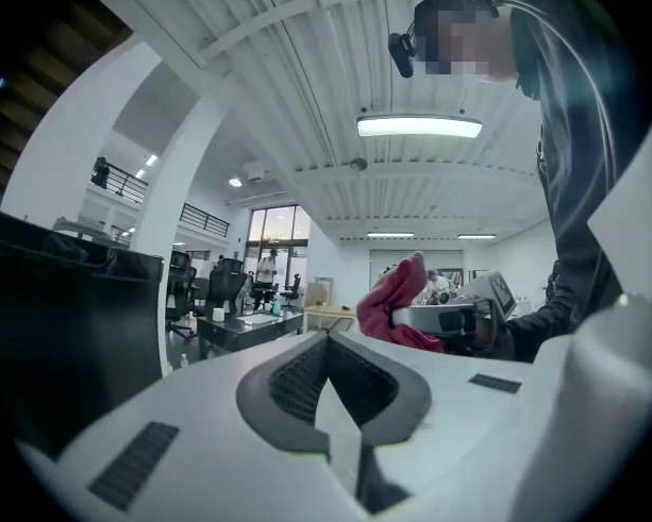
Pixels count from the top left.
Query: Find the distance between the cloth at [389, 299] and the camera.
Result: 16.5cm
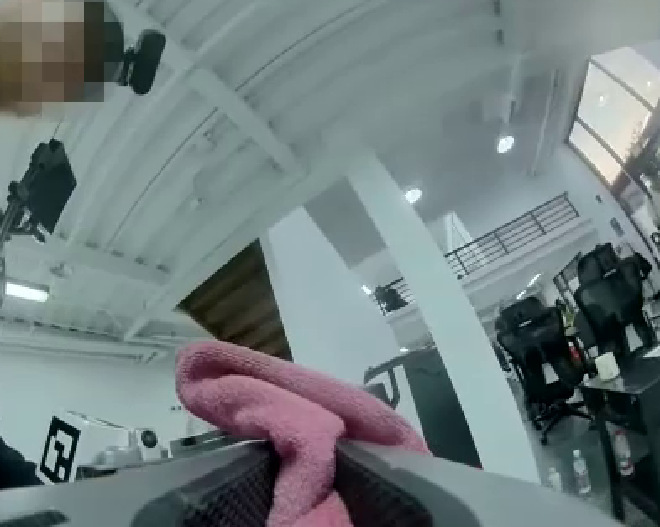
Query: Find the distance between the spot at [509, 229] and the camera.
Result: 636.3cm
